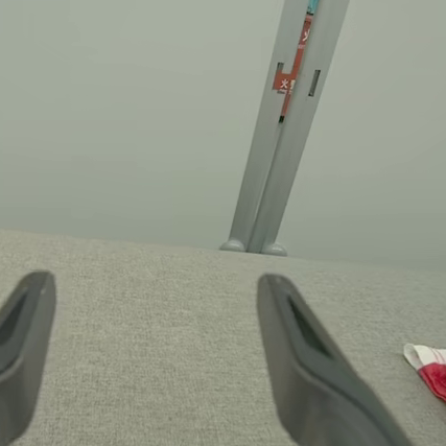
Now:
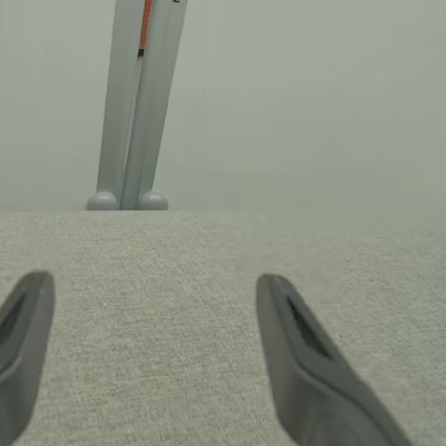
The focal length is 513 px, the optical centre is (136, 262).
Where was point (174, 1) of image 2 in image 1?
[309, 95]
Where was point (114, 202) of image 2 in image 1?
[241, 248]
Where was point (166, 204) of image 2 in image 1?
[285, 253]
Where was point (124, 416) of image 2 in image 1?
[260, 365]
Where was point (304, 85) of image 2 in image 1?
[418, 166]
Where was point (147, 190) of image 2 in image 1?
[271, 242]
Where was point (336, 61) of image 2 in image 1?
out of view
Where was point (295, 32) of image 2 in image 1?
[412, 123]
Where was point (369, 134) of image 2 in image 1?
out of view
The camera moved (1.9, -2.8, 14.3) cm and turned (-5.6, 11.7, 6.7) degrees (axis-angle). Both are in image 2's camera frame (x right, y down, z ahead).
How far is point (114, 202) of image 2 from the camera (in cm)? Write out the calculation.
Match in image 1: (241, 248)
Lens distortion: small
Without the rotation = (241, 248) rotated by (5.6, -11.7, -6.7) degrees = (130, 192)
Disparity in x = 130 - 114 = 16 px
Pixels from centre = 130 - 136 = -6 px
Depth = (focal length · move right - pixels from centre · move ahead) / disparity = (513 · 1.9 - (-6) · 14.3) / 16 = (974.7 - (-85.8)) / 16 = 1060.5 / 16 = 66.3 cm
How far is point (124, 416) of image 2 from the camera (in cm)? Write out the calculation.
Match in image 1: (260, 365)
Lens distortion: small
Without the rotation = (260, 365) rotated by (5.6, -11.7, -6.7) degrees = (160, 303)
Disparity in y = 303 - 416 = -113 px
Pixels from centre = 303 - 262 = 41 px
Depth = (focal length · move down - pixels from centre · move ahead) / disparity = (513 · (-2.8) - 41 · 14.3) / (-113) = (-1436.4 - 586.3) / (-113) = -2022.7 / (-113) = 17.9 cm
